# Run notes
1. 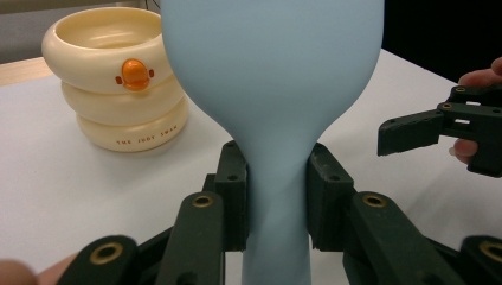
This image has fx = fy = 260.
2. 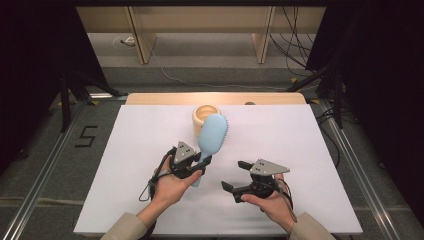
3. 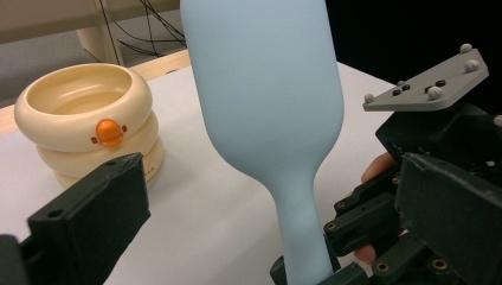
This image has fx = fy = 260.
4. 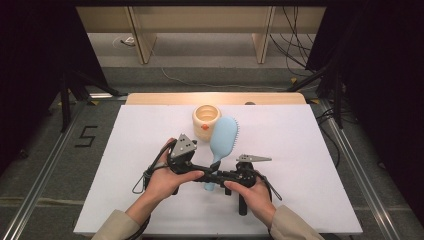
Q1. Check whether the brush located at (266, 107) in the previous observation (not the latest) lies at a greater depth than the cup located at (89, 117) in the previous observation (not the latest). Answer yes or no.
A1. no

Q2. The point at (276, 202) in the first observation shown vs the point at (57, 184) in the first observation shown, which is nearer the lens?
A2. The point at (276, 202) in the first observation shown is the nearer one.

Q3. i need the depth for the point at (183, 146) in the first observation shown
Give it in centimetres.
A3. 25.5 centimetres from the camera.

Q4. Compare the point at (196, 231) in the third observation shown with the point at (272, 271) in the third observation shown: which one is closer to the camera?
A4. The point at (272, 271) in the third observation shown, by the look of it.

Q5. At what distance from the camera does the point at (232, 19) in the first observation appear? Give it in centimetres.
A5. It's about 6.8 centimetres away.

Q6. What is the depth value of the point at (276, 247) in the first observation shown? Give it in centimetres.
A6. Maybe 8.2 centimetres.

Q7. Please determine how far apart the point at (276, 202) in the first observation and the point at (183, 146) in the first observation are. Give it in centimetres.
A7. The distance is about 18.5 centimetres.

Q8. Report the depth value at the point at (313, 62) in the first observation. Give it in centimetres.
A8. Around 7.2 centimetres.

